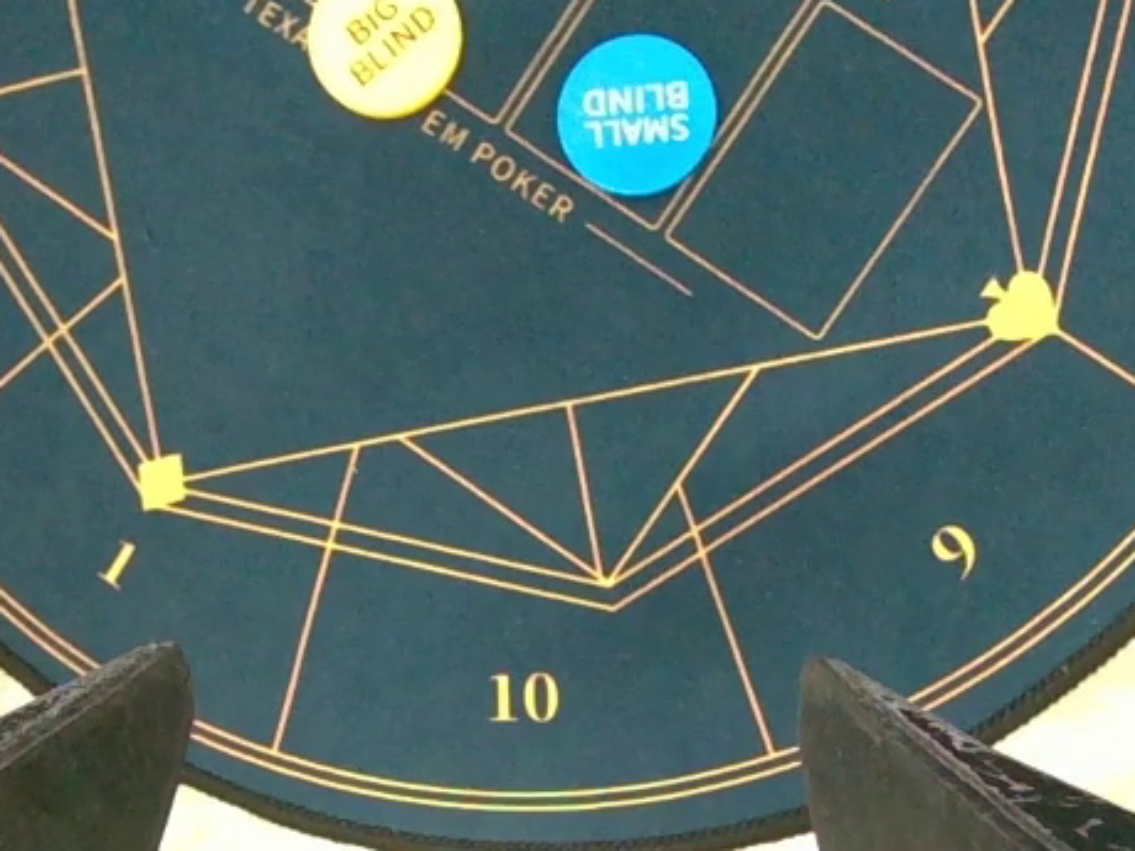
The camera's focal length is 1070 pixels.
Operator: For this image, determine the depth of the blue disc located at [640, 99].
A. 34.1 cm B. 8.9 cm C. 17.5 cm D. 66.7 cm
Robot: A. 34.1 cm
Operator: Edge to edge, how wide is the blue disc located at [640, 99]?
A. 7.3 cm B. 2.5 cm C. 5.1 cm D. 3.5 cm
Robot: C. 5.1 cm
